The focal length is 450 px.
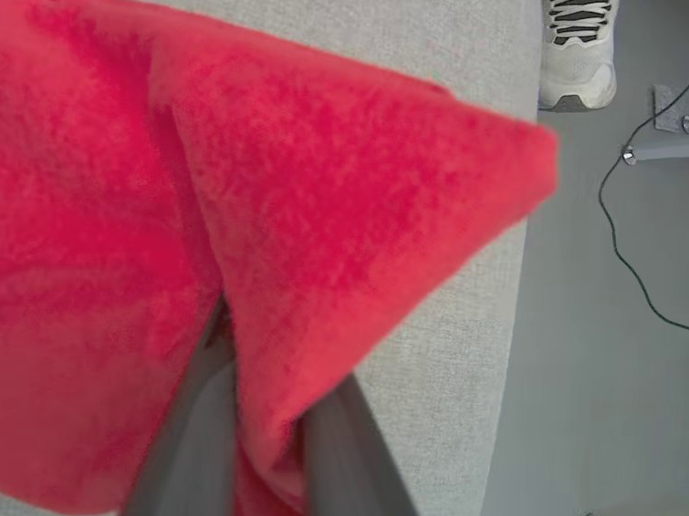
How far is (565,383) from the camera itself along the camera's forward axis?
1.067 m

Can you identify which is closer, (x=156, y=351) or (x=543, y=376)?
(x=156, y=351)

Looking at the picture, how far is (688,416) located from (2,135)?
1501 mm

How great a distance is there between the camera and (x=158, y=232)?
144mm

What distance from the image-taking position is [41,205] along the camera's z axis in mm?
133

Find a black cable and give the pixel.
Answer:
[652,304]

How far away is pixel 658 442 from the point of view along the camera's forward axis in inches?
46.91

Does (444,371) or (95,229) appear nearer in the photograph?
(95,229)

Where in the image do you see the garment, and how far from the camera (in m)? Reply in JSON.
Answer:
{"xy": [34, 212], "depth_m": 0.132}

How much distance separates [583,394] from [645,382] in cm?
20.3

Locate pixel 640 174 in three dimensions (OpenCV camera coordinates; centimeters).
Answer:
(71.0, -20.7, 123.7)

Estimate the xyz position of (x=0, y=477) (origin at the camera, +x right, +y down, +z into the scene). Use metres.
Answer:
(-0.120, 0.079, 0.139)

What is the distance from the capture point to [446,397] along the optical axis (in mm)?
273

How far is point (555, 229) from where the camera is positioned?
1039mm

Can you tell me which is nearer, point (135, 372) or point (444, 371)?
point (135, 372)

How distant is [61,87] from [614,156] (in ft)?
4.262

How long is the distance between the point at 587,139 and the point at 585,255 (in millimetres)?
261

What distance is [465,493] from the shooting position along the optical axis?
28.0 centimetres

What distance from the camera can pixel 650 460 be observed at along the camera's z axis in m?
1.177
